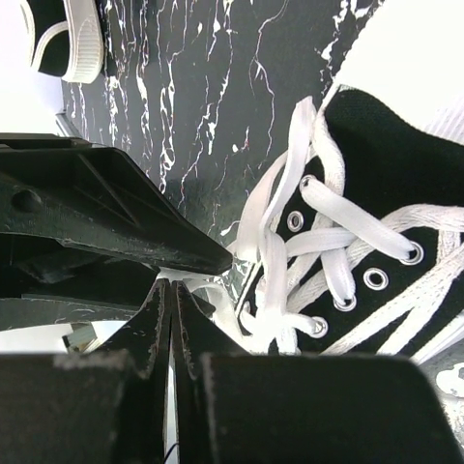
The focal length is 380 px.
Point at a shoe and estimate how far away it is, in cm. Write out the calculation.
Pixel: (63, 28)
Endpoints: (30, 41), (101, 41)
Size in pixels = 101 - 30 = 71 px
True size: about 7.8 cm
Depth = focal length * true size / size in pixels = 380 * 7.8 / 71 = 41.7 cm
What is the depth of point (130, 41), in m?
0.38
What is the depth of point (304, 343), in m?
0.15
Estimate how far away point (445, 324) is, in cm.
13.3
